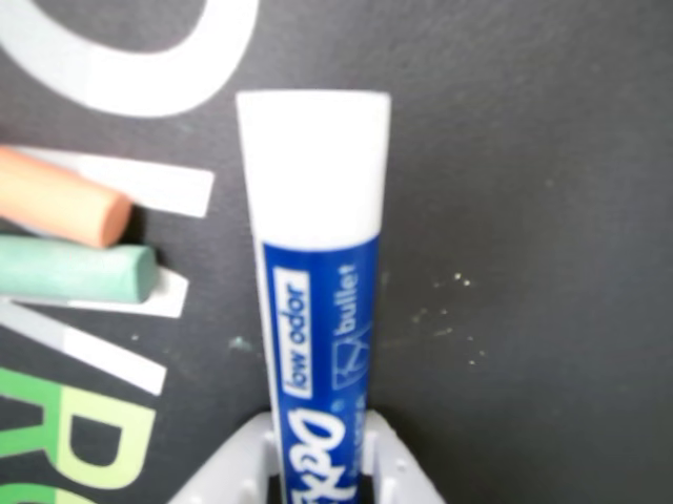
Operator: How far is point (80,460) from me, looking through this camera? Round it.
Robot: 9 cm
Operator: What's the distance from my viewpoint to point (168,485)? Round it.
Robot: 9 cm
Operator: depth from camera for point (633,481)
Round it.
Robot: 10 cm
